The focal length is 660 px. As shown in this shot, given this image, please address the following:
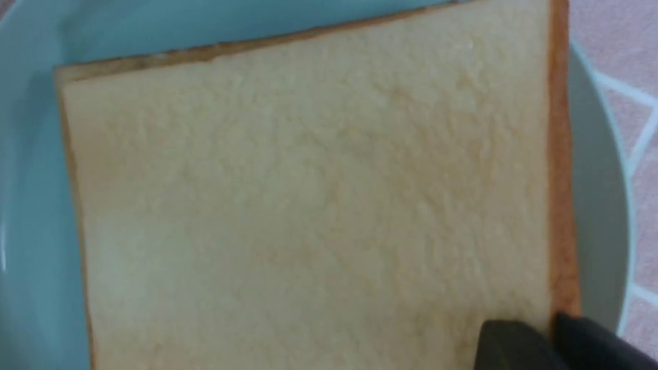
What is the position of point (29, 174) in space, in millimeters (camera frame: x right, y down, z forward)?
(-95, -4, 204)

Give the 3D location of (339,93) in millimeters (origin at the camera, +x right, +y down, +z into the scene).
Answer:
(2, -21, 155)

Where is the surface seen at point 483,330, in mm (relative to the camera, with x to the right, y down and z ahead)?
(26, 25, 113)

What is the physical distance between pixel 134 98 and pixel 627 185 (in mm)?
133

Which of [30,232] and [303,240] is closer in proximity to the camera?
[303,240]

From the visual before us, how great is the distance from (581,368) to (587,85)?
0.349 feet

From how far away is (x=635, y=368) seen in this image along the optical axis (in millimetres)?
101

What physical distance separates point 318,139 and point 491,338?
65 mm

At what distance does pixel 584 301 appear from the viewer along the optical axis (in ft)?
0.611

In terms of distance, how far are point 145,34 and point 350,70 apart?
0.285 ft

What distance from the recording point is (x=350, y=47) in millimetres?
154

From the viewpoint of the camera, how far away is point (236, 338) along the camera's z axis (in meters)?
0.157

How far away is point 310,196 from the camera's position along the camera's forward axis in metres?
0.155

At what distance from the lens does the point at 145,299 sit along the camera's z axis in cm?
16.3

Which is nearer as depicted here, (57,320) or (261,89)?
(261,89)

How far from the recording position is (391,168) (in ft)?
0.486

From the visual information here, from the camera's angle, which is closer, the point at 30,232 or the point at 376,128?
the point at 376,128

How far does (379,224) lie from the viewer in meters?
0.148

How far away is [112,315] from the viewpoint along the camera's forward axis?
163 millimetres

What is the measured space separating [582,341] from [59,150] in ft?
0.541

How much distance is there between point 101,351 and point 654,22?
18.4 centimetres
